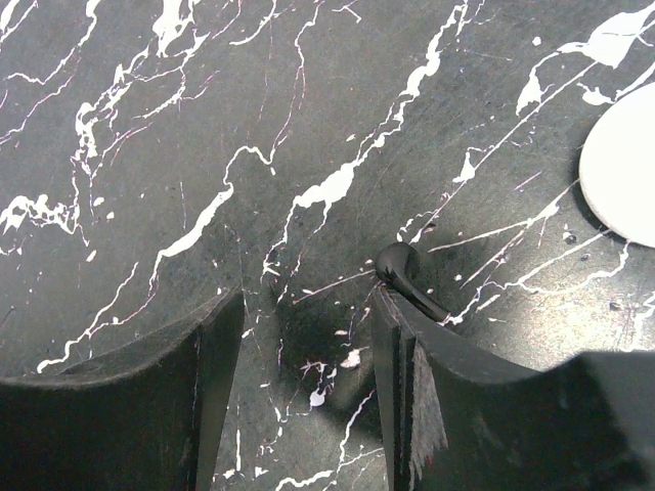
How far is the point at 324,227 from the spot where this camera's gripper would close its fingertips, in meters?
0.030

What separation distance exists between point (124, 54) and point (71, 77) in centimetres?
3.9

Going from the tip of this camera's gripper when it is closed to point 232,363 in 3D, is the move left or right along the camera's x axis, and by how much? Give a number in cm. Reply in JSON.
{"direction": "left", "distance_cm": 2.2}

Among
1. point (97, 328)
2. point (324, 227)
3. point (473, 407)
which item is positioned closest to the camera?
point (473, 407)

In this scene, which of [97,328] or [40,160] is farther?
[40,160]

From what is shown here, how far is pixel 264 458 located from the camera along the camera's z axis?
16.8 cm

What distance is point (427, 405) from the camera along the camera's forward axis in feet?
0.238

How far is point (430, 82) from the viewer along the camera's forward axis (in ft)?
0.502

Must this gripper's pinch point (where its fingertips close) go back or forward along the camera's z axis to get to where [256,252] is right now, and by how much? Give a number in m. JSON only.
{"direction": "forward", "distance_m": 0.025}

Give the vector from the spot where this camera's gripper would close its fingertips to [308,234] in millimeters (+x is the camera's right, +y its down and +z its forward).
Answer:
(0, -23, 17)

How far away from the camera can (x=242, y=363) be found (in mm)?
174

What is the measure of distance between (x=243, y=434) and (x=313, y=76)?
156 millimetres

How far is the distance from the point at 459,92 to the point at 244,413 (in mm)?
156

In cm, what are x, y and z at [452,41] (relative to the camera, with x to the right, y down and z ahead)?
(4.7, -7.9, 15.1)

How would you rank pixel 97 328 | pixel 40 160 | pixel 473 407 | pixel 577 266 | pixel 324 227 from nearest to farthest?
pixel 473 407
pixel 577 266
pixel 324 227
pixel 97 328
pixel 40 160

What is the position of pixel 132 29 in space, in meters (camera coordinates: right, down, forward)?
(-0.102, -0.115, 0.208)

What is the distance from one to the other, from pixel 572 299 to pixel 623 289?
0.015 m

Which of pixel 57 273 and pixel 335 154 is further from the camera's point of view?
pixel 57 273

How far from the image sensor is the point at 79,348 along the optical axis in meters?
0.208

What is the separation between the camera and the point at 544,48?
0.140 m

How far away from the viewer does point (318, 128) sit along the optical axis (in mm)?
168

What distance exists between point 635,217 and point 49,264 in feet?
0.867

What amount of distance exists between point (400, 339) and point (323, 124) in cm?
10.5

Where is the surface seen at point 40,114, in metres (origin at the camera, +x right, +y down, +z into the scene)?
(-0.166, -0.078, 0.229)

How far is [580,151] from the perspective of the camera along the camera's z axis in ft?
0.440

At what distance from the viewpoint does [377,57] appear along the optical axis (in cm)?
16.1

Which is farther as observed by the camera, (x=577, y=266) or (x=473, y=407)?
(x=577, y=266)
